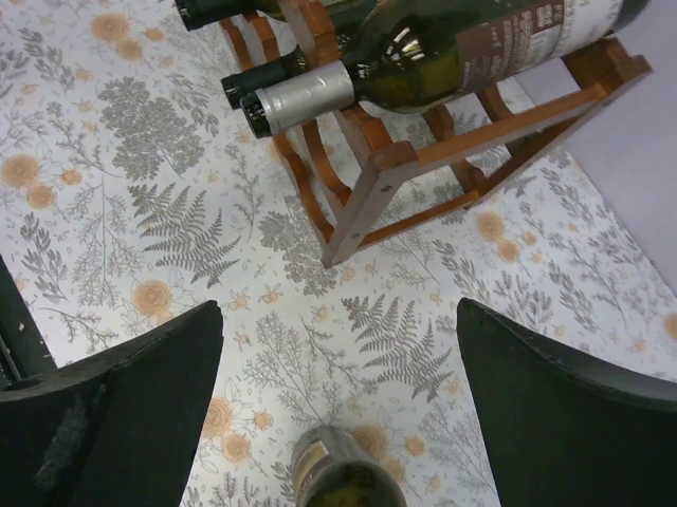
how far is it the spot at pixel (296, 105) to the spot at pixel (570, 123)
Use metres. No need to be exact.
0.24
Which lies at the greater depth: the spot at pixel (645, 296) or the spot at pixel (395, 86)?
spot at pixel (645, 296)
Measure the straight-line distance from the spot at pixel (395, 86) to the spot at pixel (313, 148). Use metres. No need to be exact.
0.14
What is the depth value of the spot at pixel (313, 148)? Use metres. No need to be exact.
0.39
Which lies at a shorter distance from the camera: the spot at pixel (157, 370) or the spot at pixel (296, 105)?
spot at pixel (157, 370)
Estimate the true distance between the spot at pixel (600, 217) and the spot at pixel (645, 296). Use metres. No need to be exact.
0.12
depth from camera for the spot at pixel (600, 217)
Use metres. No need to be exact.
0.58
Checking: how far is the spot at pixel (570, 123) from my camera right now? Use metres. No need to be exact.
0.35
